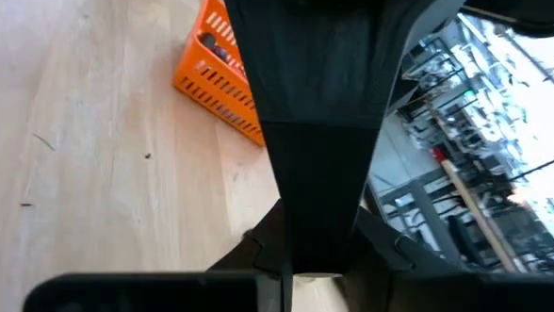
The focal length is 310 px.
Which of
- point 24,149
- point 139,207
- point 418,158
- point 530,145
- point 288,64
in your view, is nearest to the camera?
point 288,64

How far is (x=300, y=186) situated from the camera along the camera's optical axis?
69 mm

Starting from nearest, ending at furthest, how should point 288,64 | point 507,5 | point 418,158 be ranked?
1. point 288,64
2. point 507,5
3. point 418,158

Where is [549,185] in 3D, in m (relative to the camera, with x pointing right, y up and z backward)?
(2.628, -0.281, -2.855)

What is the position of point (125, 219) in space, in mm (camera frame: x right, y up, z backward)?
(-90, -38, -183)

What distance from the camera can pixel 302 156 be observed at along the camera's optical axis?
0.214 ft

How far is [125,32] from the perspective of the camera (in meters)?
0.27

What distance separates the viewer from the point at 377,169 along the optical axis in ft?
11.98

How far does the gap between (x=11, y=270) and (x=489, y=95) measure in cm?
462.2

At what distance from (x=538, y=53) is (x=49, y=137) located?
4.72 meters

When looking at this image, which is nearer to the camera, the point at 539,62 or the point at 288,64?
the point at 288,64

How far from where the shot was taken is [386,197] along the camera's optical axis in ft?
9.08

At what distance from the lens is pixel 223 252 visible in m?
0.23

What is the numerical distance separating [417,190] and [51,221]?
2.78m

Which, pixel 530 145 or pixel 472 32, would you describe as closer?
pixel 530 145

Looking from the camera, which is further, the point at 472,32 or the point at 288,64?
the point at 472,32

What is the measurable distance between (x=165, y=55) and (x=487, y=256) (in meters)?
3.32

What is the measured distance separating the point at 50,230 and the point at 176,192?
81 millimetres

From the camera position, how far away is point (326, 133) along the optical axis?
0.06 meters

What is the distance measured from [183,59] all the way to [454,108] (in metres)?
4.49

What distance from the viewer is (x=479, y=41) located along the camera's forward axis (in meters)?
4.09

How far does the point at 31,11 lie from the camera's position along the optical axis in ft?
0.69

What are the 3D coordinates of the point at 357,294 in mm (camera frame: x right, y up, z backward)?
(21, -36, -79)
